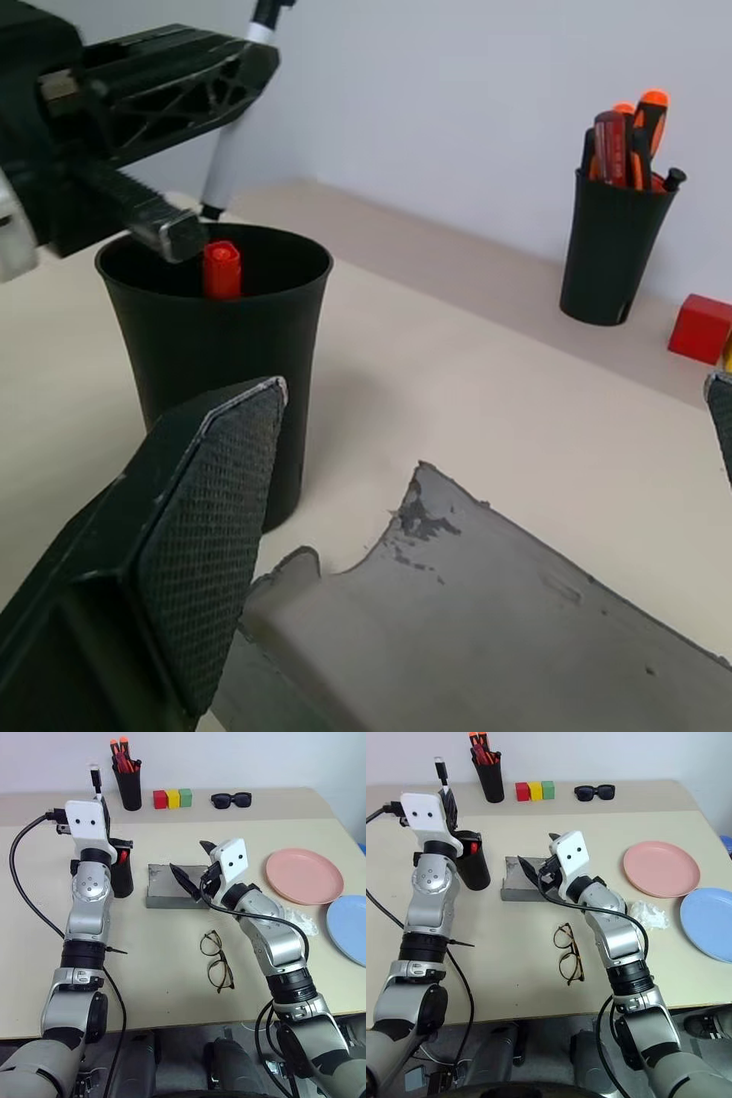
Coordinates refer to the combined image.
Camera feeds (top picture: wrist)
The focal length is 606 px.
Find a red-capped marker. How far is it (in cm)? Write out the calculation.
Location: (222, 270)
Opposite edges: (203, 269), (241, 269)
Apparent size = 241 - 203 = 38 px
Physical size ~ 1.1 cm
Depth = focal length * physical size / apparent size = 606 * 1.1 / 38 = 17.5 cm
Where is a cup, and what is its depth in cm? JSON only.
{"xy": [223, 358], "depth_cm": 19.4}
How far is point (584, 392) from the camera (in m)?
0.394
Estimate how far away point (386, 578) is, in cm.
23.8
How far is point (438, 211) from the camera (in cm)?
66.3
